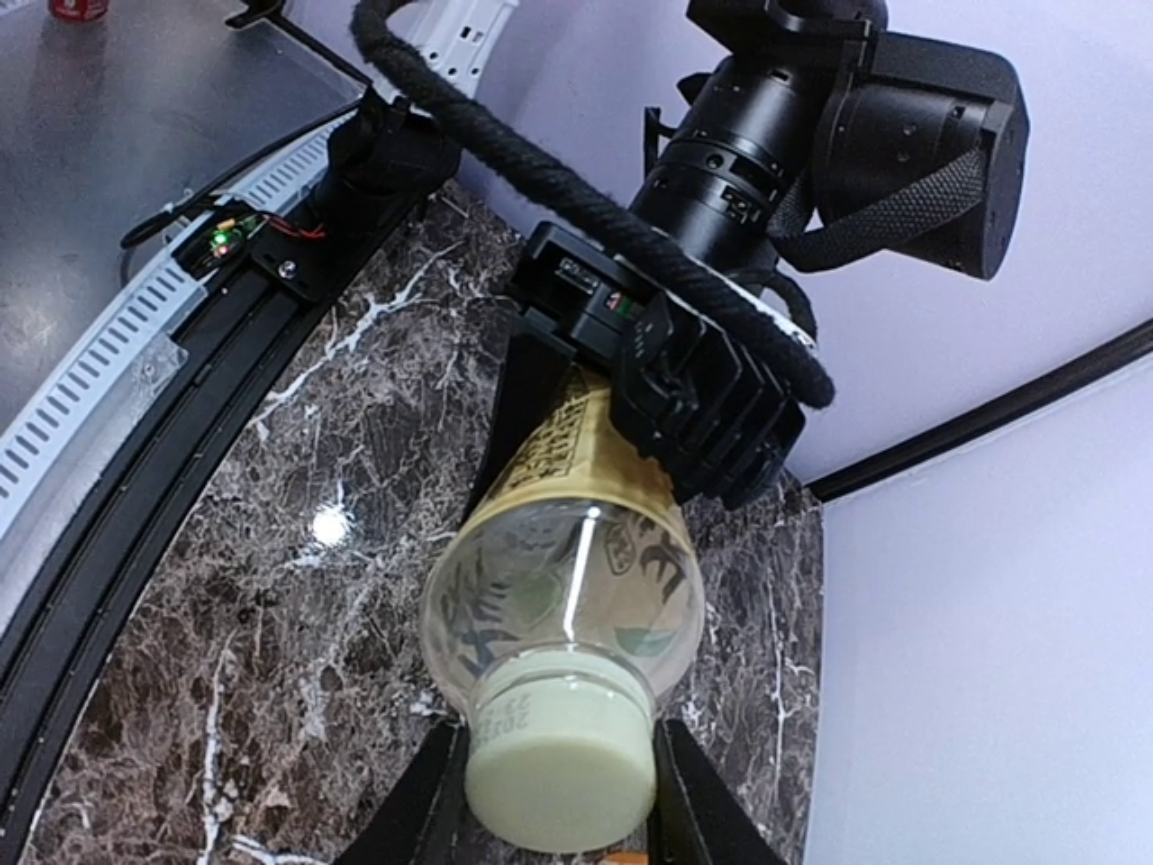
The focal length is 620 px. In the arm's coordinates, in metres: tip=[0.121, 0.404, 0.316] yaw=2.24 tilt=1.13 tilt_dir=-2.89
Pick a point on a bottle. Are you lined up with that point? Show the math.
Bottle: at (562, 608)
Going straight down, the gripper lands at: (561, 747)
Offset right in the picture ≈ 0.000 m
Offset up in the picture ≈ 0.024 m
Picture right, in the arm's axes = (cos(yaw), sin(yaw)) = (cos(2.24), sin(2.24)) = (-0.620, 0.784)
Picture up, in the arm's axes = (-sin(yaw), cos(yaw)) = (-0.784, -0.620)
Move = offset right × picture right + offset up × picture up = 0.000 × (-0.620, 0.784) + 0.024 × (-0.784, -0.620) = (-0.019, -0.015) m
New position = tip + move = (0.121, 0.404) + (-0.019, -0.015) = (0.102, 0.389) m
Length of the move = √((-0.019)² + (-0.015)²) = 0.024 m
Lined up (within 0.02 m)? 0.024 ≥ 0.02, so no
